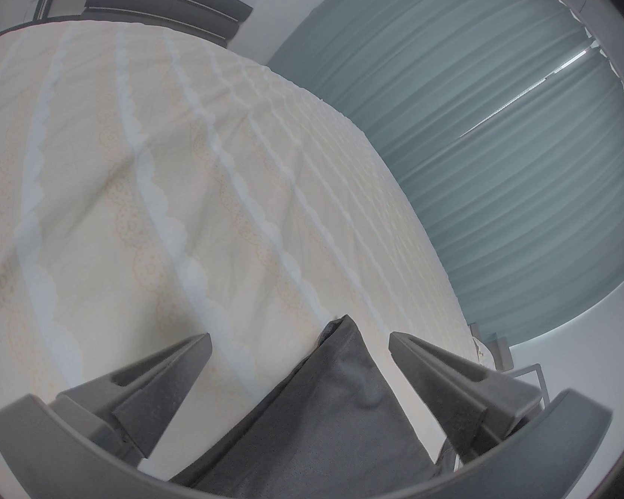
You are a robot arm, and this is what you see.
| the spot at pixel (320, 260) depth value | 192 mm. |
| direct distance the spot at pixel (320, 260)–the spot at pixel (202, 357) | 135 mm. |
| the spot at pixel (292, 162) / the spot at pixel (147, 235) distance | 196 mm. |
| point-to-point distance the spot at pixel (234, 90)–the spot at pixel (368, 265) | 317 mm. |
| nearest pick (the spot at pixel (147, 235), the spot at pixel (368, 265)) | The spot at pixel (147, 235). |
